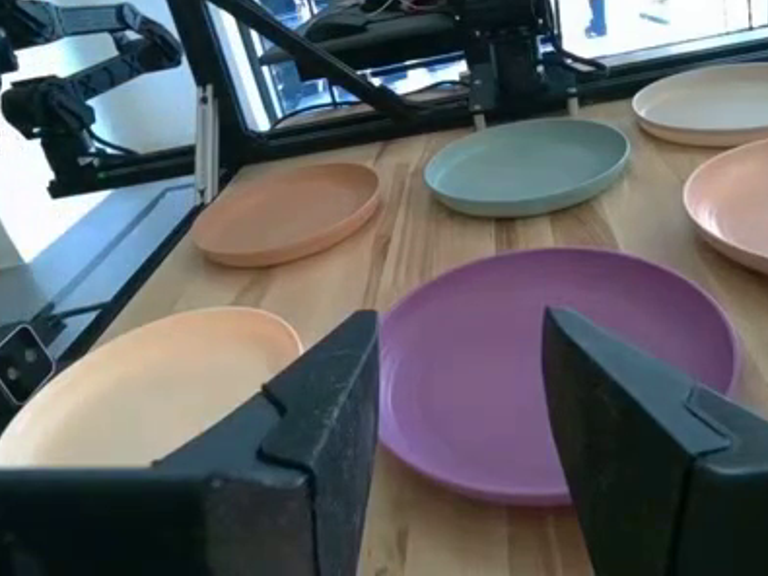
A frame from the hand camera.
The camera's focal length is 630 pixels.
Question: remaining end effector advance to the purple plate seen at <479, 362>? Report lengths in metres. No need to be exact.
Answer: 0.23 metres

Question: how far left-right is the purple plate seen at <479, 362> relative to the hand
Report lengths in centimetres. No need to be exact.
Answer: 3 centimetres to the right

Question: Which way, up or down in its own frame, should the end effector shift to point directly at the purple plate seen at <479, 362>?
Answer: down

